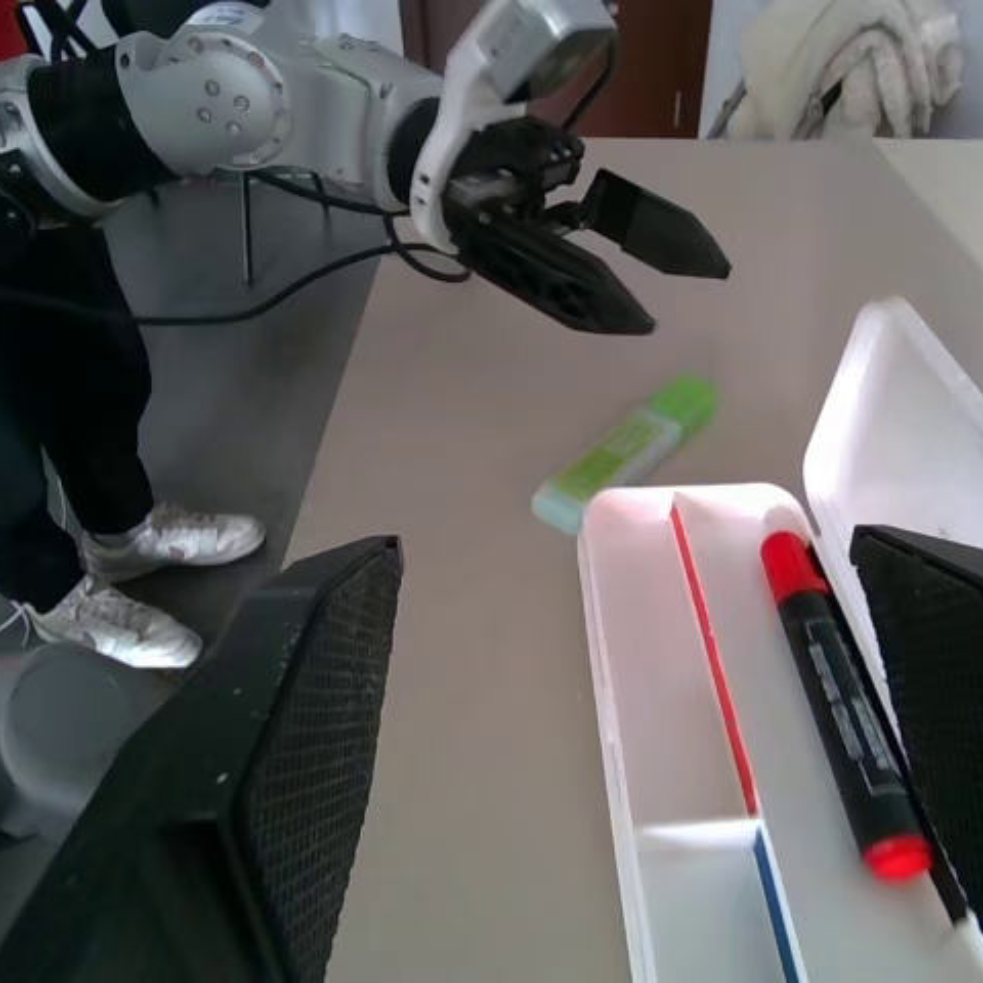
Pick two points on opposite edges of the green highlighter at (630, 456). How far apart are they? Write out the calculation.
Physical span ≈ 2.5 cm
Edge pixels: (611, 433), (646, 476)
Span in the image = √((646 - 611)² + (476 - 433)²) = 55 px
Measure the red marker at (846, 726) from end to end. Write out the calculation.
Physical span ≈ 12.5 cm
Edge pixels: (772, 534), (906, 880)
Span in the image = √((906 - 772)² + (880 - 534)²) = 371 px
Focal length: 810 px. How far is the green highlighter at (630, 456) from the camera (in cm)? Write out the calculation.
Depth = focal length × physical span / span in the image = 810 × 2.5 / 55 = 36.8 cm
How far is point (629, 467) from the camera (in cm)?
34.3
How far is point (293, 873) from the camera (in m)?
0.07
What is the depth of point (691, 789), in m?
0.25
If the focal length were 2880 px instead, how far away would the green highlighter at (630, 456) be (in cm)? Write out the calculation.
Depth = focal length × physical span / span in the image = 2880 × 2.5 / 55 = 130.9 cm
